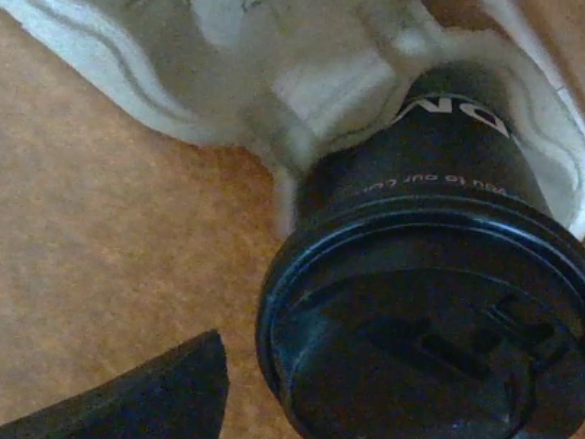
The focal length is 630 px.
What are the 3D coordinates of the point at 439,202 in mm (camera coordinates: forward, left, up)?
(119, -29, 3)

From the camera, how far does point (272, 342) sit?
12.9cm

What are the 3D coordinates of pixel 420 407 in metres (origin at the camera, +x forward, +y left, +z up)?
(0.129, -0.027, -0.040)

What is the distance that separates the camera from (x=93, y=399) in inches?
4.12

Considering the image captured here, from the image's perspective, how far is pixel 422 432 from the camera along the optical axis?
0.132 m

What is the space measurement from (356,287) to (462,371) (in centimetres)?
2.9

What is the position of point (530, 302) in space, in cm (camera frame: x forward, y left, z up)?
(11.3, -4.5, -1.6)

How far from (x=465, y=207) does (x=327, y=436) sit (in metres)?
0.060

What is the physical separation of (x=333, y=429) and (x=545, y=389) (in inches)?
1.84

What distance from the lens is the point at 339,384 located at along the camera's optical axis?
130mm

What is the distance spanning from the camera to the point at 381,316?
120 millimetres

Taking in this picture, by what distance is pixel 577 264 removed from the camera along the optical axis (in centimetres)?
11.8

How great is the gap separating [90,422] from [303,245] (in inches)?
1.96

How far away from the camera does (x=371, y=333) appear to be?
123 millimetres

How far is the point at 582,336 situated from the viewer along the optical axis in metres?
0.118

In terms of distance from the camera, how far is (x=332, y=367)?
0.128 meters
